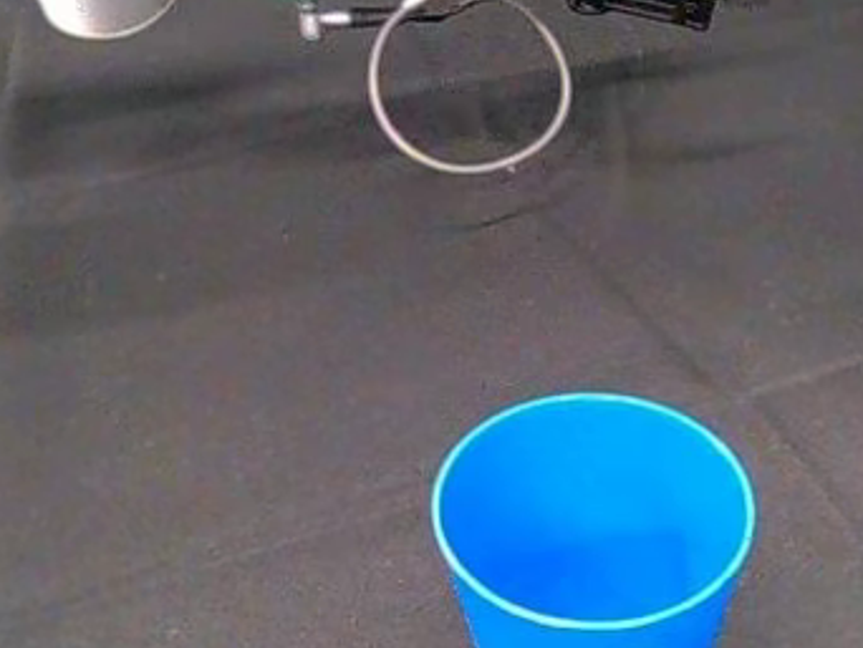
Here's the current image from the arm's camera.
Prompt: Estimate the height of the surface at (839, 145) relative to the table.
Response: Its height is 0.0 centimetres.

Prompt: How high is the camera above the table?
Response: The camera is at 23.2 centimetres.

